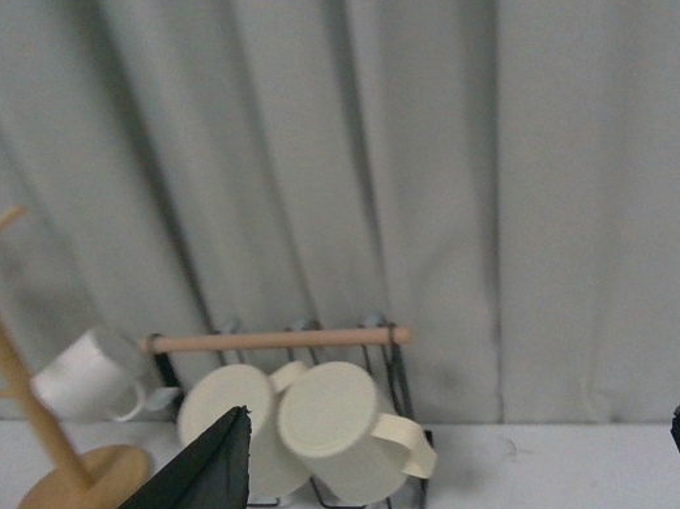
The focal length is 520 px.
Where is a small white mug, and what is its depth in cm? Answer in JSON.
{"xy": [89, 377], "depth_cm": 46.4}
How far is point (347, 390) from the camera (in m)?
0.37
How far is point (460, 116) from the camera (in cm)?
36.9
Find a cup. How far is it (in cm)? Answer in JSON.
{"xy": [341, 427], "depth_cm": 34.9}
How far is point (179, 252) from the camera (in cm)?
50.3
